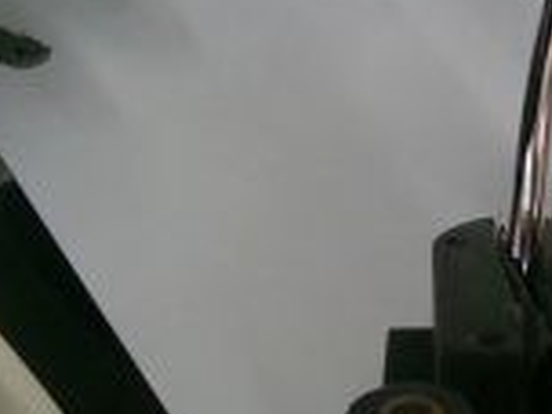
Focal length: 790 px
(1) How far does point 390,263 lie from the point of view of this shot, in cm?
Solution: Around 33.5 cm.
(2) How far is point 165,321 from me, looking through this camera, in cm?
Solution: Around 39.2 cm.
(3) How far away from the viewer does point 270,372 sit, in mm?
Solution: Around 363 mm.
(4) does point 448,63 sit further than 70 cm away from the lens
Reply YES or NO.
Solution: NO.
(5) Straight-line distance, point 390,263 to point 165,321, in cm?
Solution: Around 11.8 cm.
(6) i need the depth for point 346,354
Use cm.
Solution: Around 34.4 cm.
